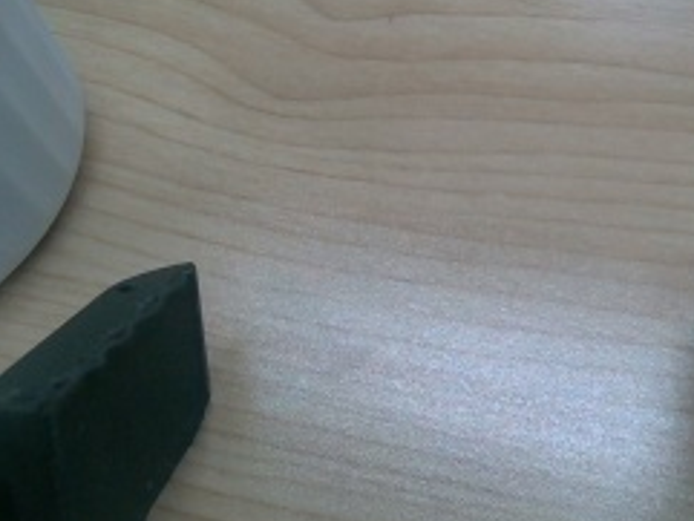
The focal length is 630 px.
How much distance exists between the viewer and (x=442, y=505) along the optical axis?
93 mm

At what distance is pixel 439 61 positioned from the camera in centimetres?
13.3

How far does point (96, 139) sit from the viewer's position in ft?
0.434

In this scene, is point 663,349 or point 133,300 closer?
point 133,300

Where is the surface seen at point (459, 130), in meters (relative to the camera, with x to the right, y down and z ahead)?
(0.023, -0.026, 0.124)

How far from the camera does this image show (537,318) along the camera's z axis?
104 mm

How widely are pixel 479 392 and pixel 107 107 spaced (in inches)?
3.76

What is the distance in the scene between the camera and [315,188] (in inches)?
4.77

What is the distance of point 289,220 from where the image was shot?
11.9 centimetres

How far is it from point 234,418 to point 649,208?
83 millimetres

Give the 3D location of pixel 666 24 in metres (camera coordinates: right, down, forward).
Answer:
(0.072, -0.053, 0.132)

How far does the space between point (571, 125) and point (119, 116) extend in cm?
9.3

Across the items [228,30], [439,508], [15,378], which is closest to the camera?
[15,378]

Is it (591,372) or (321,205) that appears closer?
(591,372)

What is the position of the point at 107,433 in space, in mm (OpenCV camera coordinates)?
(-25, 18, 68)

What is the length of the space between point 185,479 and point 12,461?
4.1 centimetres

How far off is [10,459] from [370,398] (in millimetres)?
53

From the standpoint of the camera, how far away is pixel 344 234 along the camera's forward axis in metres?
0.116

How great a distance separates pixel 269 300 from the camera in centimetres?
11.1

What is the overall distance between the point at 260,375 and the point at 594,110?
3.29 inches

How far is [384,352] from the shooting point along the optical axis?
105 millimetres

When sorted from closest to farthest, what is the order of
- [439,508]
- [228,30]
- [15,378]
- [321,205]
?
[15,378] < [439,508] < [321,205] < [228,30]
